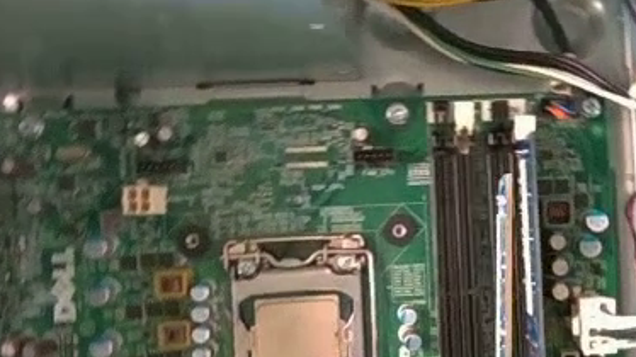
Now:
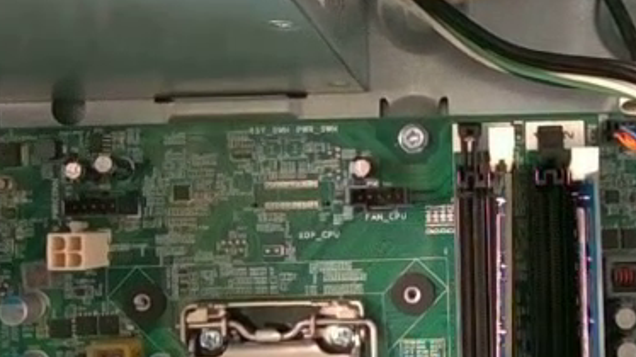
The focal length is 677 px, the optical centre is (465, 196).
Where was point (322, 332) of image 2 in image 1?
[332, 259]
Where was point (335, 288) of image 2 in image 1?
[341, 227]
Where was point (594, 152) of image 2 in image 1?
[531, 119]
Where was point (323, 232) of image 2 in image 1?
[331, 184]
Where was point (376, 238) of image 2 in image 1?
[371, 189]
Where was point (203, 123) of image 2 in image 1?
[235, 104]
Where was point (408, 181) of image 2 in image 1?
[395, 145]
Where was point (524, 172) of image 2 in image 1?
[481, 137]
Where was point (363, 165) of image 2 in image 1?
[361, 133]
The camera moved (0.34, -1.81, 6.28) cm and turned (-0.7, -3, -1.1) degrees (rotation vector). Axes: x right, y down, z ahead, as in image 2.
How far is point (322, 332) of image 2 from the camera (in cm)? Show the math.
In image 1: (332, 259)
Lens distortion: small
With the camera's turn undone = (332, 259) rotated by (0.7, 3, 1.1) degrees = (368, 248)
Parallax in y = 248 - 332 = -84 px
Pixels from centre = 248 - 196 = 52 px
Depth = (focal length · move down - pixels from centre · move ahead) / parallax = (677 · (-1.81) - 52 · 6.28) / (-84) = (-1225.37 - 326.56) / (-84) = -1551.93 / (-84) = 18.5 cm
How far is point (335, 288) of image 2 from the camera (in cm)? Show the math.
In image 1: (341, 227)
Lens distortion: small
With the camera's turn undone = (341, 227) rotated by (0.7, 3, 1.1) degrees = (377, 216)
Parallax in y = 216 - 288 = -72 px
Pixels from centre = 216 - 196 = 20 px
Depth = (focal length · move down - pixels from centre · move ahead) / parallax = (677 · (-1.81) - 20 · 6.28) / (-72) = (-1225.37 - 125.6) / (-72) = -1350.97 / (-72) = 18.8 cm
